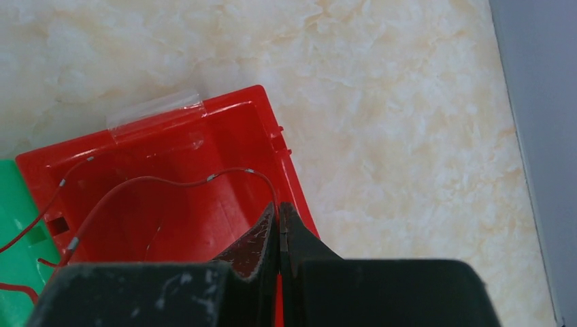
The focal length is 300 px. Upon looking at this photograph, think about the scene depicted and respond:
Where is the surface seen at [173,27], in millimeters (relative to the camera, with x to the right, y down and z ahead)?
(-87, -105, 222)

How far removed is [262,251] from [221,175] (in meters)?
0.156

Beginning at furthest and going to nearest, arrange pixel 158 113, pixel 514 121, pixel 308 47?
1. pixel 514 121
2. pixel 308 47
3. pixel 158 113

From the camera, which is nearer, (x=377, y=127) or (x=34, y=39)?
(x=34, y=39)

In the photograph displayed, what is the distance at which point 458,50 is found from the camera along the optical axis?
1.069 feet

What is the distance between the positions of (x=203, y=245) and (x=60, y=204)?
11.1 cm

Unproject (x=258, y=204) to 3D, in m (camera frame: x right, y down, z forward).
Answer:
(-0.024, 0.031, 0.236)

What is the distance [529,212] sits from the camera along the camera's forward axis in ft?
1.196

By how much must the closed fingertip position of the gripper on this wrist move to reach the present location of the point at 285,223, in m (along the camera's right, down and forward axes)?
(0.003, 0.001, -0.039)

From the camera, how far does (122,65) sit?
0.209 m

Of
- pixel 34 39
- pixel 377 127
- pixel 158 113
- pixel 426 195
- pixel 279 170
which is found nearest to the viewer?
pixel 158 113

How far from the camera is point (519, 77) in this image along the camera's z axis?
14.23 inches

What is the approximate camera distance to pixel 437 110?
0.313 m

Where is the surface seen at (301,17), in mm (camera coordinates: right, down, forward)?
(11, -131, 259)

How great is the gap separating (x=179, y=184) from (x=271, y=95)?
103 millimetres

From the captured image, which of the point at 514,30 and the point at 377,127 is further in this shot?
the point at 514,30

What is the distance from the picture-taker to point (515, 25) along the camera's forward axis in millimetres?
358

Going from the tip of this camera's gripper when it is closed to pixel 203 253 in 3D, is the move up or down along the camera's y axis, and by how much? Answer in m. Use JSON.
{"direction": "down", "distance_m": 0.047}

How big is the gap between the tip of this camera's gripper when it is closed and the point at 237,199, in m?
0.094

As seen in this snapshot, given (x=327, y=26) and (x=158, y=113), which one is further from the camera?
(x=327, y=26)

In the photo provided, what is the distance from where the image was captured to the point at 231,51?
0.777 feet

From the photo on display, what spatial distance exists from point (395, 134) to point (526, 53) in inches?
8.66

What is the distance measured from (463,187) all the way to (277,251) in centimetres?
30.7

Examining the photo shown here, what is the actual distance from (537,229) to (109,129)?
1.572ft

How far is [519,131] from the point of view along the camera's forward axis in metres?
0.365

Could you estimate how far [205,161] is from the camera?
8.92 inches

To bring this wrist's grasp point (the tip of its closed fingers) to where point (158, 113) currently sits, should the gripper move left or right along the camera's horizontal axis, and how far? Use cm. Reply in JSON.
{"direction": "left", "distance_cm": 6.0}
